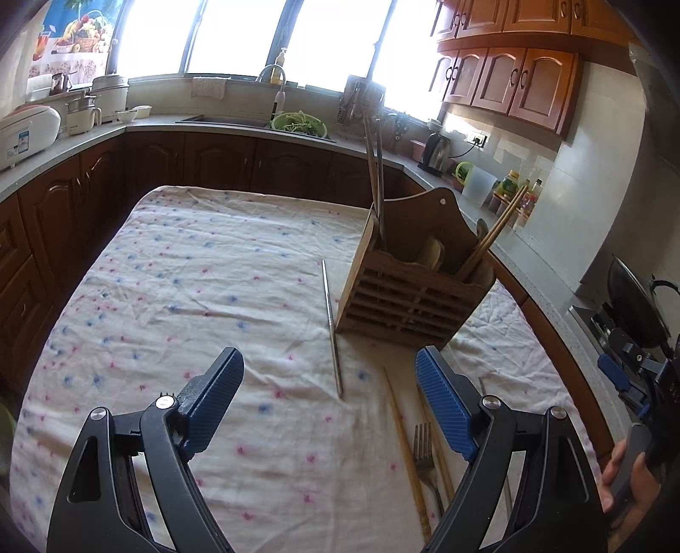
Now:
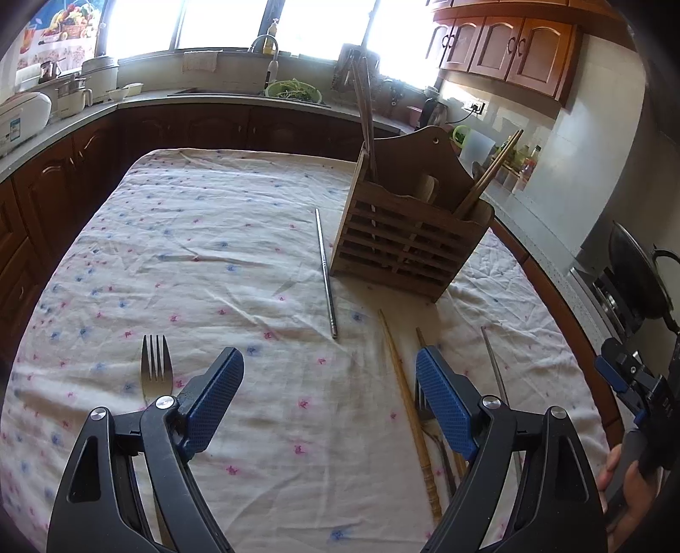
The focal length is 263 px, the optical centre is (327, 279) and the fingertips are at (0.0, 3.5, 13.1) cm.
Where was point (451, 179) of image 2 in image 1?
[455, 239]
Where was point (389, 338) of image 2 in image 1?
[391, 395]
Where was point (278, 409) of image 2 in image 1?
[288, 463]
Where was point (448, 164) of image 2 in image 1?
[453, 226]
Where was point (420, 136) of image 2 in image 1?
[427, 197]
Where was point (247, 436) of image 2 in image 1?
[261, 487]
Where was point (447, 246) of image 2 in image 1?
[449, 307]
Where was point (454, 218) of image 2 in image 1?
[457, 282]
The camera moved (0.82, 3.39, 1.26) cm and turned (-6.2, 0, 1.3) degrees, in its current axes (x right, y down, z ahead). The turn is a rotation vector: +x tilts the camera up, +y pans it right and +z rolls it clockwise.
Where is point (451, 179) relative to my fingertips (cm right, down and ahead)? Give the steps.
Same point in image 1: (455, 239)
Lens distortion: too large to triangulate
Depth by eye: about 26.2 cm
Right of the camera: about 14.2 cm
Down from the camera: about -11.5 cm
From the fingertips = (right, down, depth) - fingertips = (14.2, -11.5, 26.2) - (0.0, 3.5, 13.1) = (14.2, -15.0, 13.1) cm
Between the fingers? no
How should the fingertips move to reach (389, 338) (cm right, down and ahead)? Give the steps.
Same point in image 1: (391, 395)
Lens distortion: too large to triangulate
Depth by eye: about 24.9 cm
Right of the camera: about 6.2 cm
Down from the camera: about 5.8 cm
From the fingertips = (right, down, depth) - fingertips = (6.2, 5.8, 24.9) - (0.0, 3.5, 13.1) = (6.2, 2.3, 11.8) cm
Between the fingers? no
